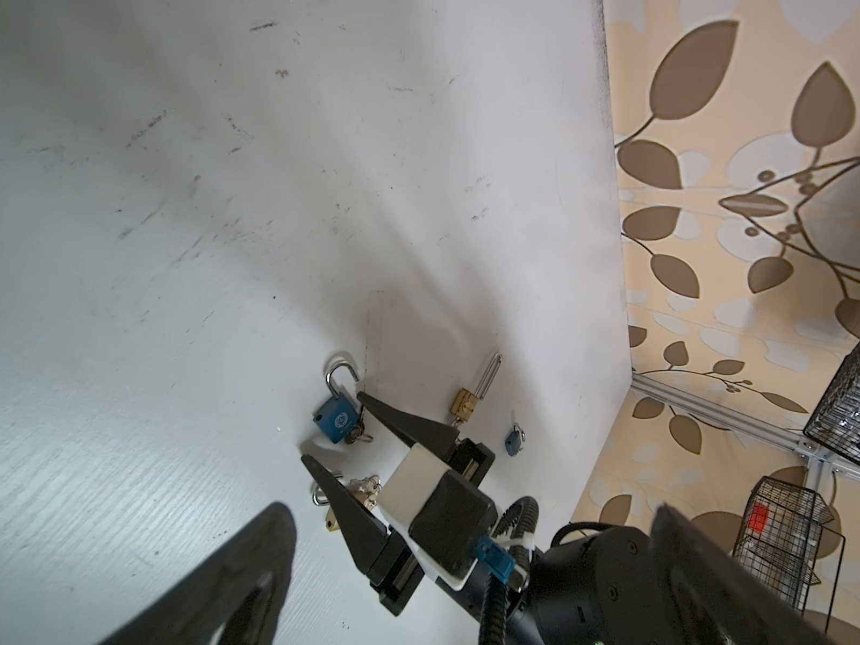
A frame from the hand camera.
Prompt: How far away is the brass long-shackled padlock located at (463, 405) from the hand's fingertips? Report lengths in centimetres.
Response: roughly 27.2 centimeters

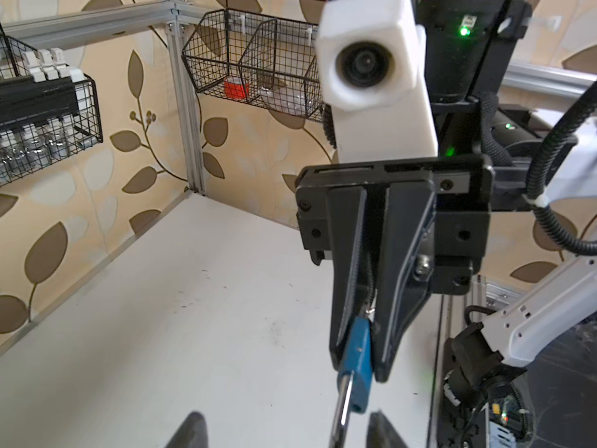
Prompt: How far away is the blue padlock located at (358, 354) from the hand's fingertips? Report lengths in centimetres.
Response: roughly 4.0 centimeters

